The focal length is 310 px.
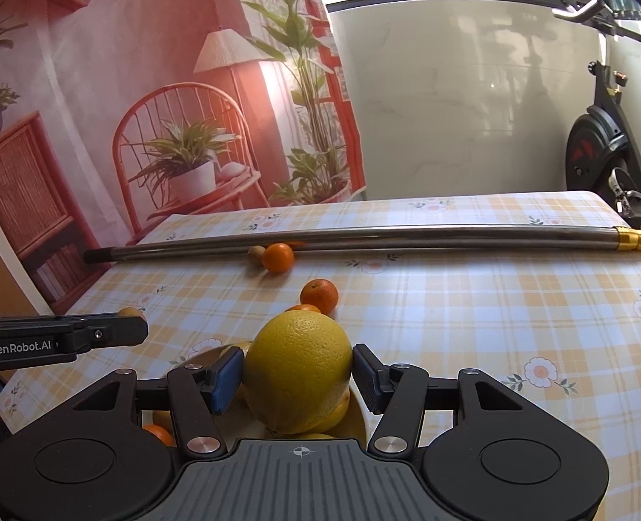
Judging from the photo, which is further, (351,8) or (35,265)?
(351,8)

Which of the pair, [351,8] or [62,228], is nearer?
[62,228]

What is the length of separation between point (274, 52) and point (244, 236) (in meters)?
0.772

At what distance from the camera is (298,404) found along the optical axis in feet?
0.357

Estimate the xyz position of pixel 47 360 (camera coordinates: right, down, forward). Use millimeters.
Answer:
(-137, 49, 111)

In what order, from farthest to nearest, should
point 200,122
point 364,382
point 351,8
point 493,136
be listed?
point 493,136, point 351,8, point 200,122, point 364,382

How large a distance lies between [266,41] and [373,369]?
3.448ft

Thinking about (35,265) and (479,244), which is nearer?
(479,244)

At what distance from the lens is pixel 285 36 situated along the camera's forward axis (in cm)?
87.0

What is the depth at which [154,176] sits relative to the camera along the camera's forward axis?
733mm

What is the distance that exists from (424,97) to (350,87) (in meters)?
0.321

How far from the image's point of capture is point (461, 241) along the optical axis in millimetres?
343

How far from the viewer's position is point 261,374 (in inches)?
4.45

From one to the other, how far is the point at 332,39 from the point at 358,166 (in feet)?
1.774

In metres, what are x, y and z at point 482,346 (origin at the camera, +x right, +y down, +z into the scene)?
(0.138, 0.070, 0.238)

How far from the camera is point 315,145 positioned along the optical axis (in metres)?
1.092

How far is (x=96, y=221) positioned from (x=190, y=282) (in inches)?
17.90

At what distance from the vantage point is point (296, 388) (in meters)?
0.109

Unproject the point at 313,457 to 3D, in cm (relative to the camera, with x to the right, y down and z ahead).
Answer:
(-0.1, 3.8, 5.3)

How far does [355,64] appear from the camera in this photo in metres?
1.164

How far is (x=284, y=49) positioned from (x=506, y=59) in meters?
0.925

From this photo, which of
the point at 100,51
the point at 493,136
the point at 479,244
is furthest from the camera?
the point at 493,136

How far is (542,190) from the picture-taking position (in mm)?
1233
